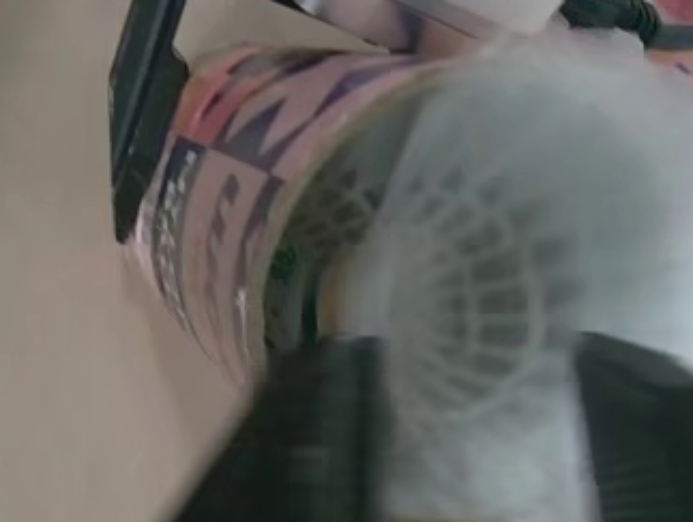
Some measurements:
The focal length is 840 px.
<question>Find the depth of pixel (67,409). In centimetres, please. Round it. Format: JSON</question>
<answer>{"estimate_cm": 21}</answer>
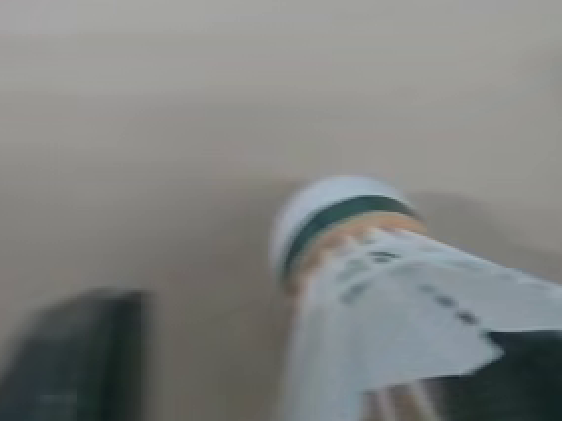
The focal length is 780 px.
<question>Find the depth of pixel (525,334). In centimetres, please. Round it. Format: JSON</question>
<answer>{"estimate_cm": 8}</answer>
